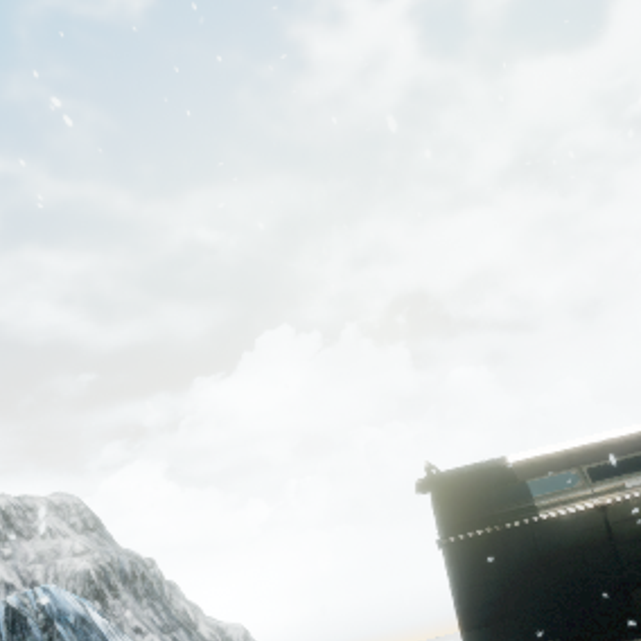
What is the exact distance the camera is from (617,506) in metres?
15.4

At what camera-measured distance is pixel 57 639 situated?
271 inches

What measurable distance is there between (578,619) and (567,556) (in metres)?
1.24

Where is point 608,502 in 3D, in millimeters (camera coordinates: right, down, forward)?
(6466, 4042, 15504)

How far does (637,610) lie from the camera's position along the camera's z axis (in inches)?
580

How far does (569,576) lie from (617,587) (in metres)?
1.00

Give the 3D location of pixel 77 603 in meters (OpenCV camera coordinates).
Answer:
(-2.17, 2.63, 7.35)

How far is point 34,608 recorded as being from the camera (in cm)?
711

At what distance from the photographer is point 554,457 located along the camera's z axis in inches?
732

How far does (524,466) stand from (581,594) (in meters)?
4.07

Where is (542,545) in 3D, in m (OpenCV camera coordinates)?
(4.96, 4.90, 15.52)

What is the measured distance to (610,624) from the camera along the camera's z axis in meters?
14.8

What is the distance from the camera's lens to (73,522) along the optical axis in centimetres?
1189

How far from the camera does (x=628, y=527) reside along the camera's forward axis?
1526cm

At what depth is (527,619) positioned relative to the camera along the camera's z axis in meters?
15.1

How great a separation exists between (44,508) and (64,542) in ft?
2.72

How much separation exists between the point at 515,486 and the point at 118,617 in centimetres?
985
